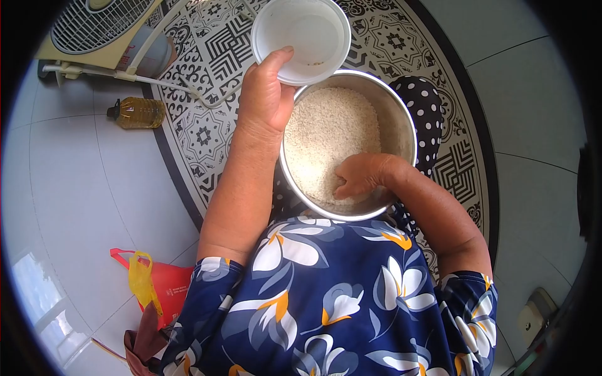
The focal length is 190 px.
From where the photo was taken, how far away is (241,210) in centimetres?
24.1

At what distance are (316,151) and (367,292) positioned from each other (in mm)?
250

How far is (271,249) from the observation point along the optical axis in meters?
0.23

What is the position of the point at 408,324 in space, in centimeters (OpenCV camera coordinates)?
(11.7, 13.8, 14.1)

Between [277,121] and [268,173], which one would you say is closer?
[277,121]

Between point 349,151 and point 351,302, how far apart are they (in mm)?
292

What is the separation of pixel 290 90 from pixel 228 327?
0.956 ft

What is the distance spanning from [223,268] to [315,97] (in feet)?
0.99

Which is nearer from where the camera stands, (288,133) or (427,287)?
(427,287)

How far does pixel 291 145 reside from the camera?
0.33 m

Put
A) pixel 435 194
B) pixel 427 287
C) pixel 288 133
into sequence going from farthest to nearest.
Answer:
pixel 288 133
pixel 435 194
pixel 427 287

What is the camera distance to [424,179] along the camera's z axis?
0.24m

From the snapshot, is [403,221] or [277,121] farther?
[403,221]

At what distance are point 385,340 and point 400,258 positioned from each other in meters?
0.11

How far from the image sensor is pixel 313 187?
14.18 inches

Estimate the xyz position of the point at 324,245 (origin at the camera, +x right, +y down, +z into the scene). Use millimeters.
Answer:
(36, 68, 240)

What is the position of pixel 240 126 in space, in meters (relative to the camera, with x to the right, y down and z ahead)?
(-0.064, -0.076, 0.208)

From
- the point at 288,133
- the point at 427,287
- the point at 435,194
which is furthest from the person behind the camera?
the point at 288,133

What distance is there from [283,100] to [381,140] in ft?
0.84

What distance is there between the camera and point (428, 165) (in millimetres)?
321

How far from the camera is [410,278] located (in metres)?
0.20

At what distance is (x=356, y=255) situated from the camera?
0.743 ft

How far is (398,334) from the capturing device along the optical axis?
0.14 metres
